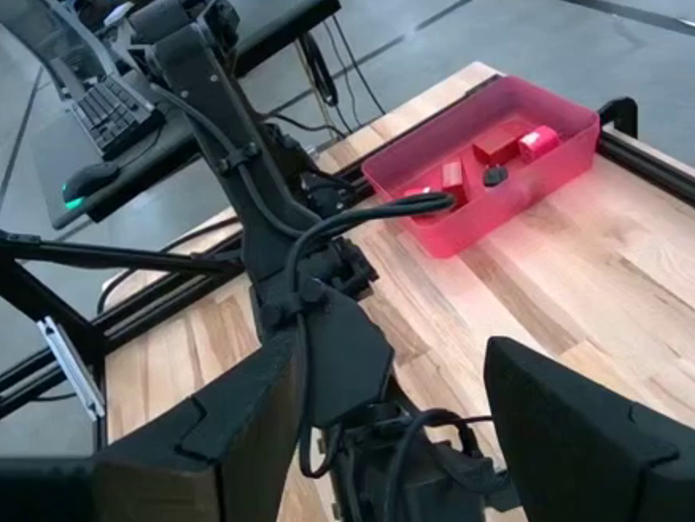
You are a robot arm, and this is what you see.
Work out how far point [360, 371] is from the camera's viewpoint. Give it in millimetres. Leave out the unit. 262
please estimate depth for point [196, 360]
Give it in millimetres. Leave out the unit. 685
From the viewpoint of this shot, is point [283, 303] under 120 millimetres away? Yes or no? no
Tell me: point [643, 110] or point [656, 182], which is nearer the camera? point [656, 182]
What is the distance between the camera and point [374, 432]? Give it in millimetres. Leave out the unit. 288
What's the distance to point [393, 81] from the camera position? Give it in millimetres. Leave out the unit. 2728
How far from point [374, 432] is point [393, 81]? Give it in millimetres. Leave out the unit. 2662
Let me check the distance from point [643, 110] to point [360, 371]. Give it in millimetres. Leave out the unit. 2042
